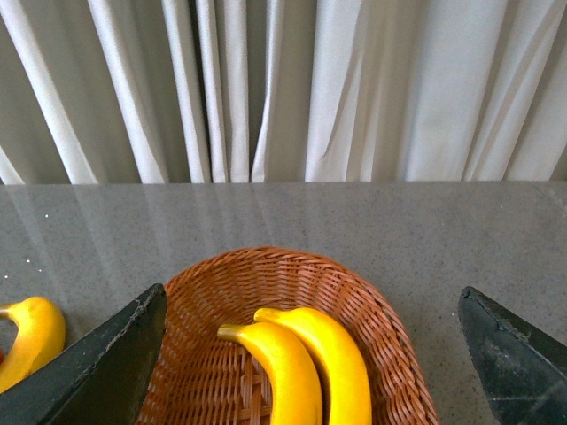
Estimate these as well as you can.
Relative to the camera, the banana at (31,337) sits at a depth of 0.321 meters.
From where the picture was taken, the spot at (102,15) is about 0.484 meters away.
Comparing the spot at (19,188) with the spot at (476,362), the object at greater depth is the spot at (19,188).
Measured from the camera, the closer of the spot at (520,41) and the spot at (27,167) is the spot at (520,41).
